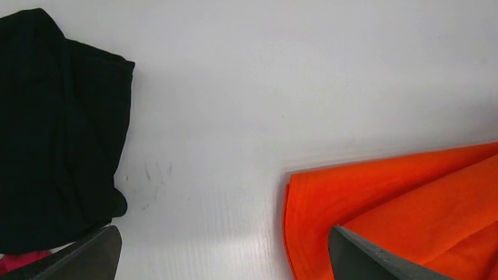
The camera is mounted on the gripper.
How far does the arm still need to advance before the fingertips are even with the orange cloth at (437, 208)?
Approx. 10.5 centimetres
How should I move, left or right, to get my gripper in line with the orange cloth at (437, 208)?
Right
